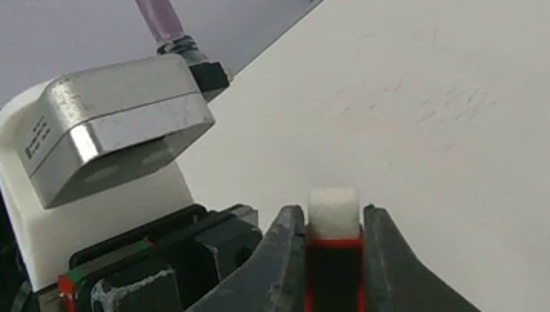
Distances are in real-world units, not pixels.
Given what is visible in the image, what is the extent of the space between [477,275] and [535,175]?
0.266 ft

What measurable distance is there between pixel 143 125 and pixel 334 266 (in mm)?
69

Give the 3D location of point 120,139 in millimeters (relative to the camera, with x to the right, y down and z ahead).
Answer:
(-39, -4, 175)

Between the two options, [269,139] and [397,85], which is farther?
[269,139]

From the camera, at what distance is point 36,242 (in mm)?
199

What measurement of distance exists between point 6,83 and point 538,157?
0.514 m

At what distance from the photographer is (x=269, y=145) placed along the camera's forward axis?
580 mm

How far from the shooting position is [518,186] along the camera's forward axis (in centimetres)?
41.9

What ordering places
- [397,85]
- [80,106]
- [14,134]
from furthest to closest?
1. [397,85]
2. [14,134]
3. [80,106]

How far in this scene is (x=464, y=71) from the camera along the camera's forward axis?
20.44 inches

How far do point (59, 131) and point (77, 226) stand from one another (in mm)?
40

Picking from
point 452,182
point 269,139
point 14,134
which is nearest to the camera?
point 14,134

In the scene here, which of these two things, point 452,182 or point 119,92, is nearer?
point 119,92

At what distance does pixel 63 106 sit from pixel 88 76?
1.0 centimetres

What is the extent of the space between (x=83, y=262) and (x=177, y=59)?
6.7 centimetres

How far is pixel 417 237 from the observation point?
0.433 metres

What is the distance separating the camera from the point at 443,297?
0.091m

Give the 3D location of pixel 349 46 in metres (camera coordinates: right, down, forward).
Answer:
(0.072, -0.104, 0.624)

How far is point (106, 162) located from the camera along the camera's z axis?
17.9cm

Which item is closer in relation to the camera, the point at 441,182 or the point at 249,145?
the point at 441,182

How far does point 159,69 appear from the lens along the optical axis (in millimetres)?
185

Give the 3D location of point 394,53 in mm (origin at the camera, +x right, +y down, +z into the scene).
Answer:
(107, -92, 582)

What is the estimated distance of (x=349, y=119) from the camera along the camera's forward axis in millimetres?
550
